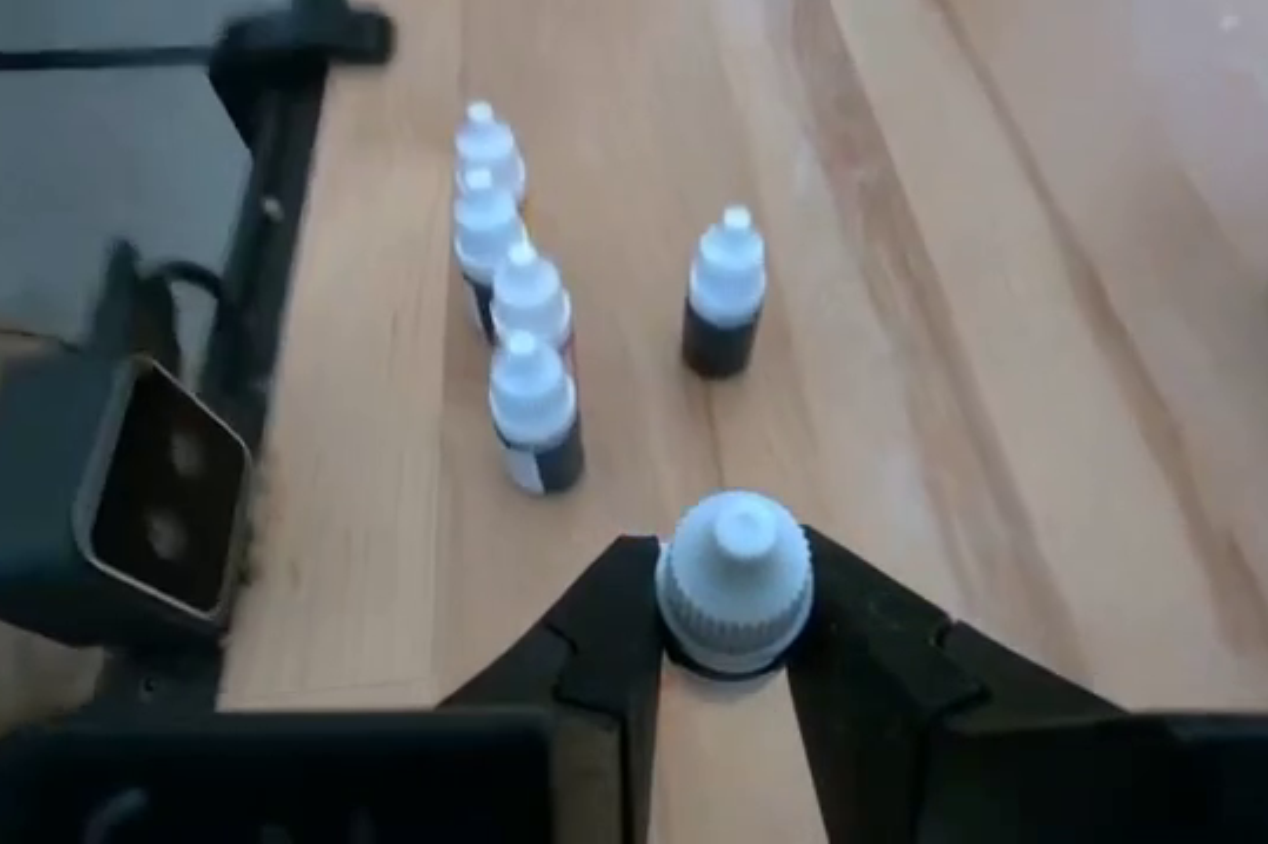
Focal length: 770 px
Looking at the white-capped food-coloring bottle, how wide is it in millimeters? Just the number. 18
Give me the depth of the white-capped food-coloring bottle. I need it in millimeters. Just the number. 81
